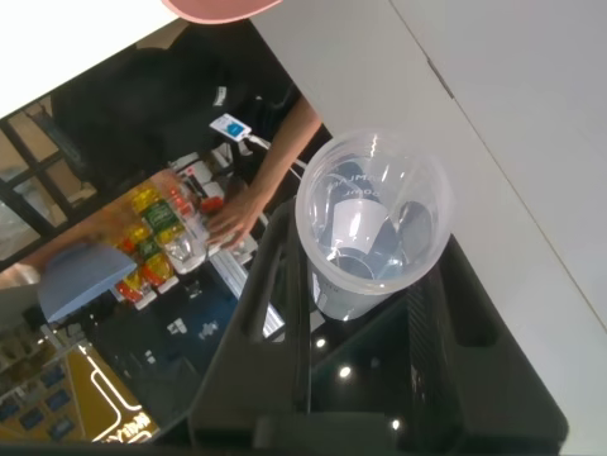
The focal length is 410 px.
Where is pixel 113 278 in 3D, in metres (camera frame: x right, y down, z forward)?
(-0.397, 0.105, 0.873)

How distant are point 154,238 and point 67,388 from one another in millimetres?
2933

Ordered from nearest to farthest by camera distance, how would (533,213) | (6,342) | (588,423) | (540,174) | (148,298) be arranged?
1. (540,174)
2. (533,213)
3. (588,423)
4. (148,298)
5. (6,342)

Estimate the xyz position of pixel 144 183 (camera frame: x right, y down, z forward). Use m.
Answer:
(-0.304, -0.086, 0.803)

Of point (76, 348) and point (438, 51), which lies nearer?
point (438, 51)

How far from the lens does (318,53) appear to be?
586 mm

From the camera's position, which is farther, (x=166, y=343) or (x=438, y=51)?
(x=166, y=343)

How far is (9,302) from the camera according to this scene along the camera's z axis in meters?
2.848

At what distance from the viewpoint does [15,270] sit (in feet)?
2.529

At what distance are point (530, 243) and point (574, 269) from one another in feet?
0.162

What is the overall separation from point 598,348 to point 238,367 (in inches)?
20.02

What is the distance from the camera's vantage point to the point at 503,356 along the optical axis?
0.074 m

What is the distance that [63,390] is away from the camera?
323.7 centimetres

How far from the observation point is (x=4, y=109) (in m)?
0.311

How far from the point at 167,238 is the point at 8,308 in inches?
104.45

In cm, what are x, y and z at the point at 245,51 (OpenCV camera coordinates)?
(-12.6, -39.1, 91.9)

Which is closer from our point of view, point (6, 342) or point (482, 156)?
point (482, 156)

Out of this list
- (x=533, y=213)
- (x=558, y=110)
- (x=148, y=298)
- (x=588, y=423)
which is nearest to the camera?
(x=558, y=110)

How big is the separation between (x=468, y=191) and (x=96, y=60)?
1.293ft

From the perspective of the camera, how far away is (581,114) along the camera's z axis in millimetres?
293

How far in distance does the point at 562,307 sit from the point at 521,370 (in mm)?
459

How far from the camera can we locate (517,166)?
1.252 feet

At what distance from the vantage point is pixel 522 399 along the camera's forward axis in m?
0.067
